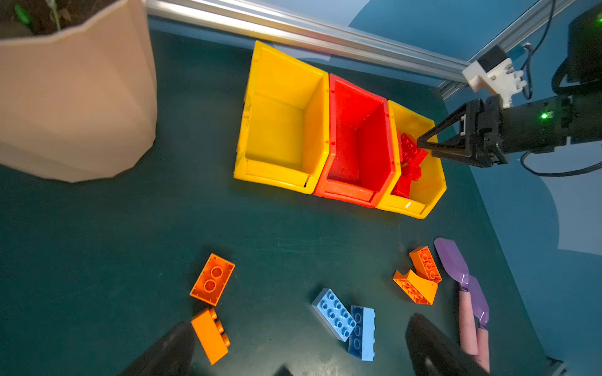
Query: narrower than 0.3 metres, the end yellow bin at pixel (x=283, y=148)?
Result: yes
Query: Say which is more distant from the camera: the end yellow bin at pixel (x=283, y=148) or the blue brick at pixel (x=327, y=304).
Result: the end yellow bin
Query: Teleop here, how wide is the blue brick at pixel (x=327, y=304) so I can set the jaws?
Result: 0.036 metres
Query: What's the straight distance from the blue brick at pixel (x=327, y=304) over to the end yellow bin at pixel (x=283, y=148)?
Result: 0.237 metres
